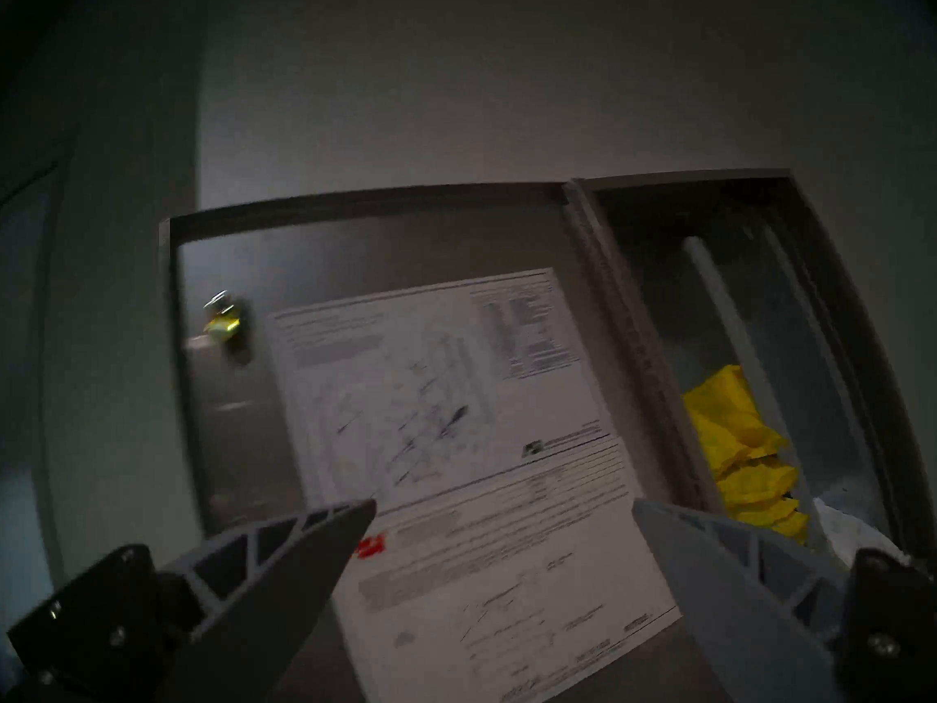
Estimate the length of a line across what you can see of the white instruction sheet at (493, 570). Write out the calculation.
Actual size ≈ 13.8 cm
Endpoints: (463, 489), (541, 702)
Apparent size = √((541 - 463)² + (702 - 489)²) = 227 px
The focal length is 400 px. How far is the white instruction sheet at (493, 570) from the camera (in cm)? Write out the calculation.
Depth = focal length · actual size / apparent size = 400 · 13.8 / 227 = 24.3 cm
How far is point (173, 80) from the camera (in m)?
0.34
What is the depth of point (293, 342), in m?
0.23
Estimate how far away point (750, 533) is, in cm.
7.8
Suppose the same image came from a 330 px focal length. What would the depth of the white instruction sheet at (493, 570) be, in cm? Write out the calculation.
Depth = focal length · actual size / apparent size = 330 · 13.8 / 227 = 20.1 cm
